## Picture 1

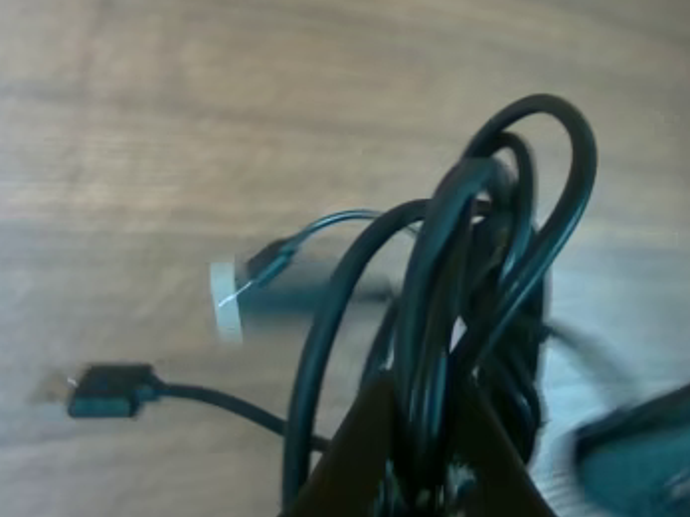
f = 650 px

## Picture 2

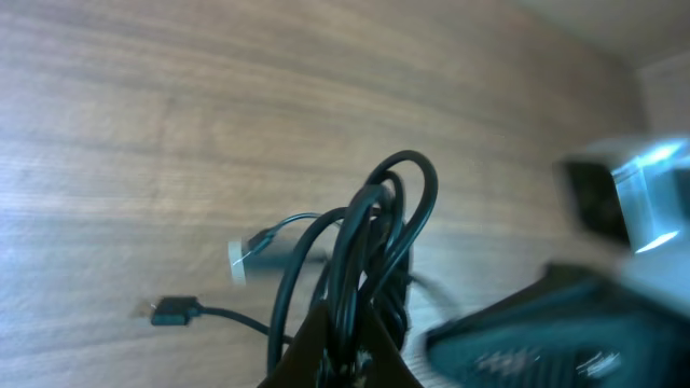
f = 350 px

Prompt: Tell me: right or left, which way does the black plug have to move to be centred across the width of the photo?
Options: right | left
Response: right

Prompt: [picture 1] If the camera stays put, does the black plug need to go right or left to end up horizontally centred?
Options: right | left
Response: right

